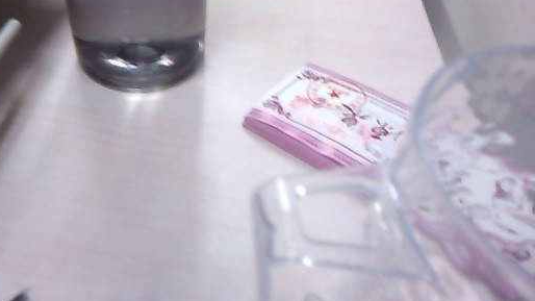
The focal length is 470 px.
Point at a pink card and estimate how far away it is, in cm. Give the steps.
Location: (327, 114)
Edges: (269, 94), (393, 150)
Size in the image = √((393 − 269)² + (150 − 94)²) = 136 px
Real size ≈ 6.3 cm
Distance = focal length × real size ÷ size in the image = 470 × 6.3 ÷ 136 = 21.8 cm
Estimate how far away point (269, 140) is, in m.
0.220
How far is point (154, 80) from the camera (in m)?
0.242
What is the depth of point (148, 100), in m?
0.239
